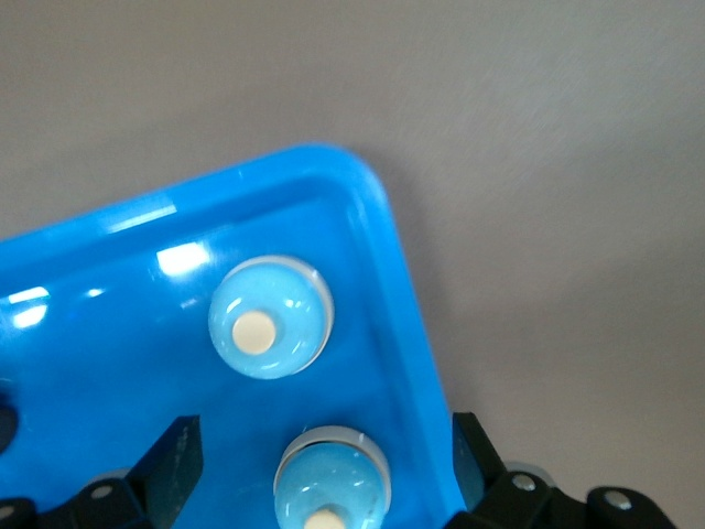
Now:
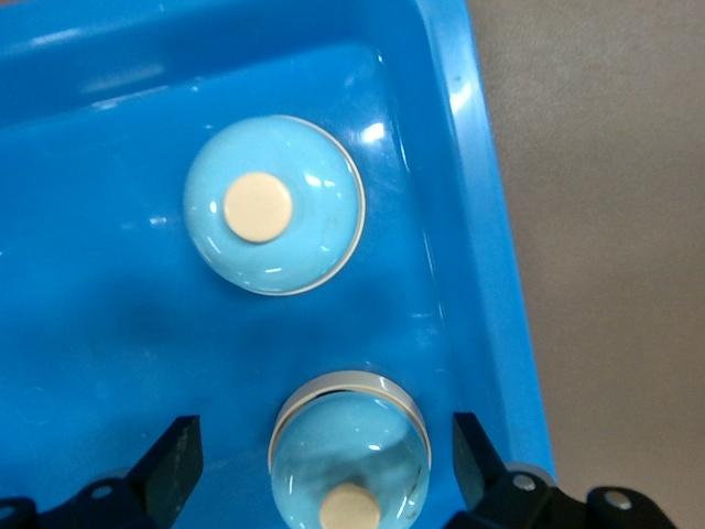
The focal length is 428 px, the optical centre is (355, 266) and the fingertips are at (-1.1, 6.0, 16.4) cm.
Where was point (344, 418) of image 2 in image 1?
[324, 462]
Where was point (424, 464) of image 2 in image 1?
[381, 494]
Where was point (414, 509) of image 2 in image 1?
[373, 527]
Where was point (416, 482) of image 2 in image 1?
[373, 508]
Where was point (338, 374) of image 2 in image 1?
[323, 428]
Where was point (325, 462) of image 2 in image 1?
[309, 494]
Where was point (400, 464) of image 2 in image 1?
[361, 495]
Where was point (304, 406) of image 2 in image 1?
[298, 452]
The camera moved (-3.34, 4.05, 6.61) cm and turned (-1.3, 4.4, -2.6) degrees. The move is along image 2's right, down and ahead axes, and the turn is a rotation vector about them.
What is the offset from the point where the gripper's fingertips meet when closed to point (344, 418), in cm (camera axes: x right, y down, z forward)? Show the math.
Match in image 1: (324, 462)
Lens distortion: small
Without the rotation = (324, 462) rotated by (1.3, -4.4, 2.6) degrees = (283, 450)
Parallax in x = 283 - 344 = -61 px
Pixels from centre = 283 - 355 = -72 px
Depth = (focal length × move right - pixels from centre × move ahead) / parallax = (428 × (-3.34) - (-72) × 6.61) / (-61) = (-1429.52 - (-475.92)) / (-61) = -953.6 / (-61) = 15.6 cm
Right of the camera = (x - centre x) × depth / focal length = (344 - 355) × 15.6 / 428 = -0.4 cm
Down from the camera = (y - centre y) × depth / focal length = (418 - 266) × 15.6 / 428 = 5.5 cm
From the fingertips = (right, down, depth) - fingertips = (-0.4, 5.5, 15.6) - (-1.1, 6.0, 16.4) = (0.7, -0.5, -0.8) cm
Between the fingers? yes
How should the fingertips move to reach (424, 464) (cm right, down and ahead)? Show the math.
Match in image 1: (381, 494)
Lens distortion: small
Without the rotation = (381, 494) rotated by (1.3, -4.4, 2.6) degrees = (338, 482)
Parallax in x = 338 - 424 = -86 px
Pixels from centre = 338 - 355 = -17 px
Depth = (focal length × move right - pixels from centre × move ahead) / parallax = (428 × (-3.34) - (-17) × 6.61) / (-86) = (-1429.52 - (-112.37)) / (-86) = -1317.15 / (-86) = 15.3 cm
Right of the camera = (x - centre x) × depth / focal length = (424 - 355) × 15.3 / 428 = 2.5 cm
Down from the camera = (y - centre y) × depth / focal length = (464 - 266) × 15.3 / 428 = 7.1 cm
From the fingertips = (right, down, depth) - fingertips = (2.5, 7.1, 15.3) - (-1.1, 6.0, 16.4) = (3.6, 1.1, -1.1) cm
Between the fingers? maybe
